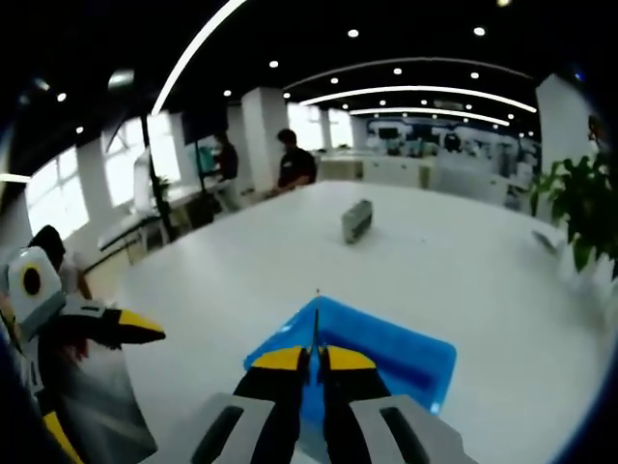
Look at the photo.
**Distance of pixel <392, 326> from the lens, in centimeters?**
The depth is 18.2 cm.

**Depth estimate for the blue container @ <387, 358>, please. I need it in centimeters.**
Around 19.3 cm.

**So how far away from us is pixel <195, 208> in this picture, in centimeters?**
The camera is 213.2 cm from pixel <195, 208>.

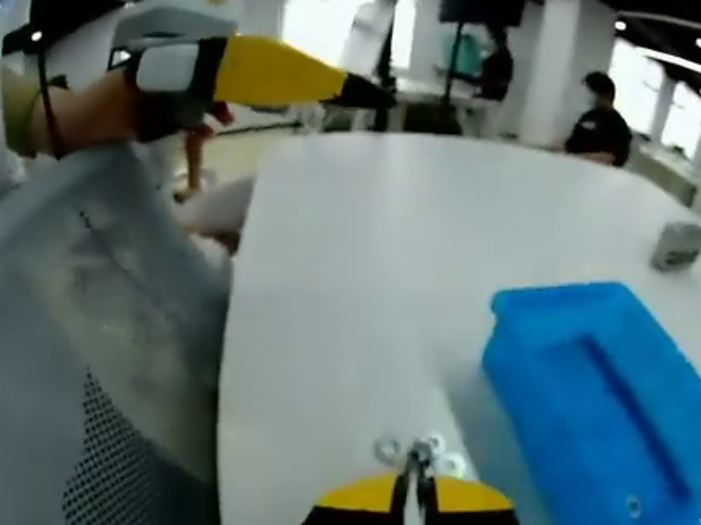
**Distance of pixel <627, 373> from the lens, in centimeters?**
The depth is 16.5 cm.

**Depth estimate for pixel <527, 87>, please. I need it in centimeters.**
Around 343.0 cm.

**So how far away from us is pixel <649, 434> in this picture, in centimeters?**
The camera is 12.9 cm from pixel <649, 434>.

